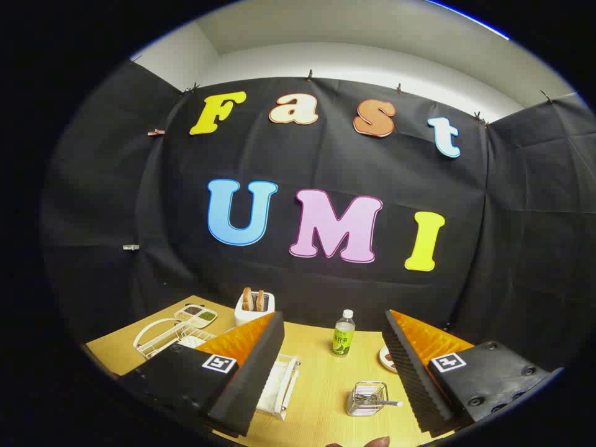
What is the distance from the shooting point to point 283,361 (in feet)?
1.582

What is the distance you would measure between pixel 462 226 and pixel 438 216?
15.5 centimetres

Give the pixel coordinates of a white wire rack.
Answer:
[161,336]

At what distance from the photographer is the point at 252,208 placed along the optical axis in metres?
0.836

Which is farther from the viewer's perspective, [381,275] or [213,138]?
[213,138]

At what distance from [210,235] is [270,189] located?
36.2 centimetres

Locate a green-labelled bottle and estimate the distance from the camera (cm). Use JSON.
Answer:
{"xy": [343, 336], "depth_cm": 50.1}

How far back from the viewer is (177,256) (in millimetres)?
896

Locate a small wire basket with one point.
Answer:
[365, 397]

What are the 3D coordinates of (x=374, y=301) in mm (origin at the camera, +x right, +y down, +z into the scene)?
(320, 390, 775)

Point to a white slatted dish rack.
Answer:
[280,385]

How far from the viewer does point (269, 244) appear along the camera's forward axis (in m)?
0.829

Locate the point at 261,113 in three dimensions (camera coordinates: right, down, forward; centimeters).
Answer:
(-20.3, -60.1, 83.7)

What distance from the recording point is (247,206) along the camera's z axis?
84.0cm

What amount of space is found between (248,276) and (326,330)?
0.416m

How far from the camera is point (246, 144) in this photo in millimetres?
844

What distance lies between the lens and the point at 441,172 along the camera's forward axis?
731 mm

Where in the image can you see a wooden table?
(320, 397)

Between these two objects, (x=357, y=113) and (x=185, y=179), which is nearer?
(x=357, y=113)

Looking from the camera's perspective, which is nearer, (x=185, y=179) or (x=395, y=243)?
(x=395, y=243)

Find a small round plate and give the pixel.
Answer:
[386,359]

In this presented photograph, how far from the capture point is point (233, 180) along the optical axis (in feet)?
2.785

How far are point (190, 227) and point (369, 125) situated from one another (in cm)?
97.3
